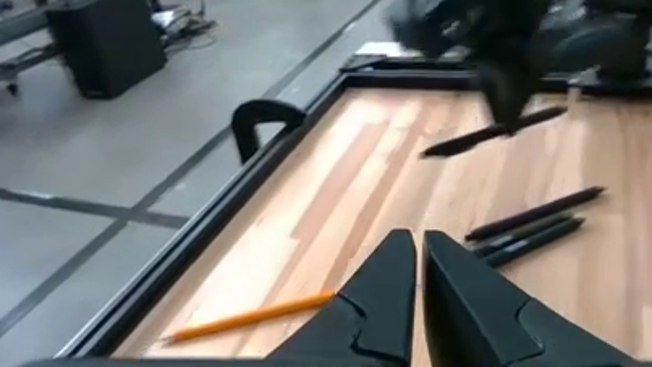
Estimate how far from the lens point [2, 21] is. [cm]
Depth: 347 cm.

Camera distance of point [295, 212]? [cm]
The camera is 53 cm from point [295, 212].

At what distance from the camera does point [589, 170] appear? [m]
Its depth is about 0.49 m.

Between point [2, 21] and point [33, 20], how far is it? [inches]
About 7 in, straight-line.

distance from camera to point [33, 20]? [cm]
Depth: 359 cm.

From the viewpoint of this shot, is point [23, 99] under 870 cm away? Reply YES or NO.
YES

